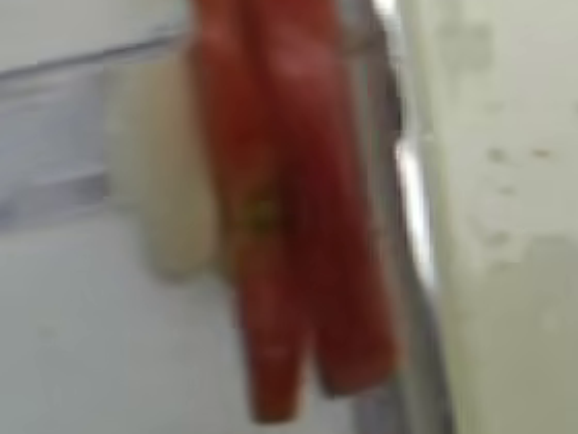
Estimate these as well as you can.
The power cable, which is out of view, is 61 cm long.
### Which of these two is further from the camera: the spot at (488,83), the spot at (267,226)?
The spot at (488,83).

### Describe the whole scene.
A blurry close-up shows a red object with two prongs pointing down, and a rounded cream-coloured shape beside it. Behind them is a pale surface with greyish bands. On the right, a shiny edge borders a cream surface with a few brown specks.

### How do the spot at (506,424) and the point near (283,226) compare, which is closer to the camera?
The point near (283,226).

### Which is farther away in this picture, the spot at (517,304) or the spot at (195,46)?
The spot at (517,304).

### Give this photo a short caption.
Blurry close-up of a red two-pronged object

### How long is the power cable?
The power cable is 61 cm long.

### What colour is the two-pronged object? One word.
Red

